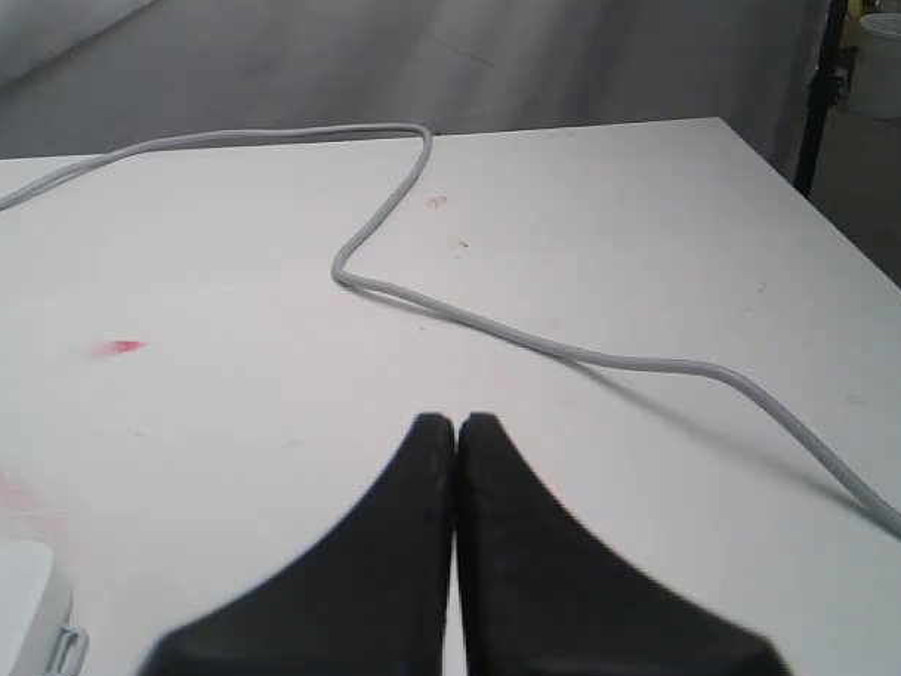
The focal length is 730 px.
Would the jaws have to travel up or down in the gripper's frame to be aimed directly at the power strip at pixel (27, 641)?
down
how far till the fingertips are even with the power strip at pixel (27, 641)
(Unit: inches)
3.8
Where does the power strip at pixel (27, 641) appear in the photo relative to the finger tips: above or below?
below
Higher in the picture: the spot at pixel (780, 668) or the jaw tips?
the jaw tips
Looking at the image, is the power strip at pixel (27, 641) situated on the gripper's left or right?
left
